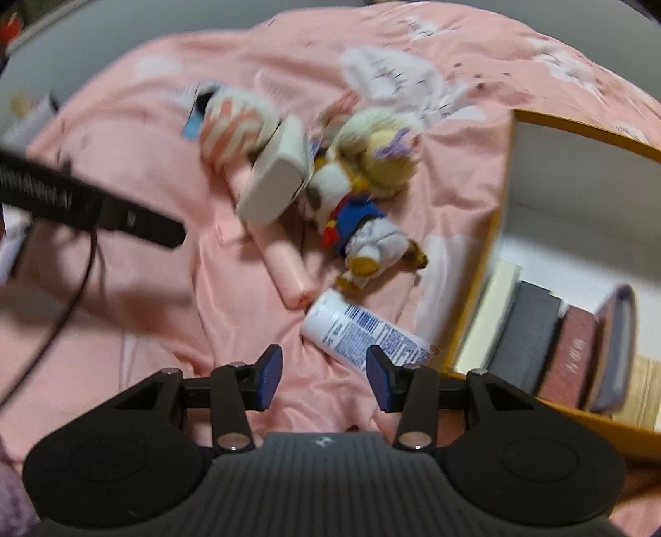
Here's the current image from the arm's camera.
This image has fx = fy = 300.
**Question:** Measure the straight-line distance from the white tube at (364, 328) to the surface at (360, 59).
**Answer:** Approximately 37.8 cm.

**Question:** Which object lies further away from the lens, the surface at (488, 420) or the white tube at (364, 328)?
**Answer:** It would be the white tube at (364, 328).

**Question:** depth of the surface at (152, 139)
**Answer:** It's 24.8 cm away.

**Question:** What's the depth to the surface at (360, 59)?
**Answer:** Estimated at 36.1 cm.

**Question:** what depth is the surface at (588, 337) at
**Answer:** Approximately 12.1 cm.

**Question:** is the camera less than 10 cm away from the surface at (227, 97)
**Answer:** nope

